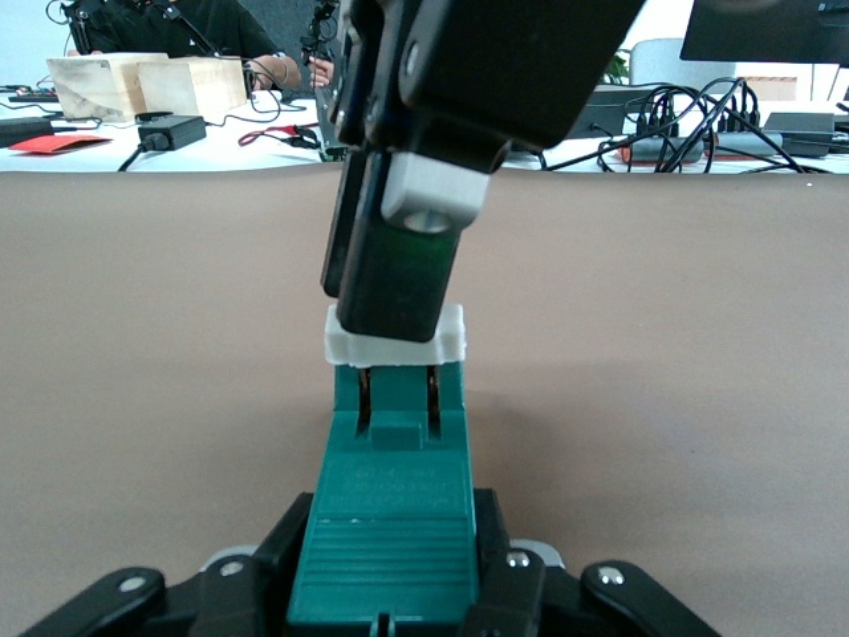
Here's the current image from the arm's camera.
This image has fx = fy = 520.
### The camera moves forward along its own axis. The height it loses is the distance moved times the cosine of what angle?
about 60°

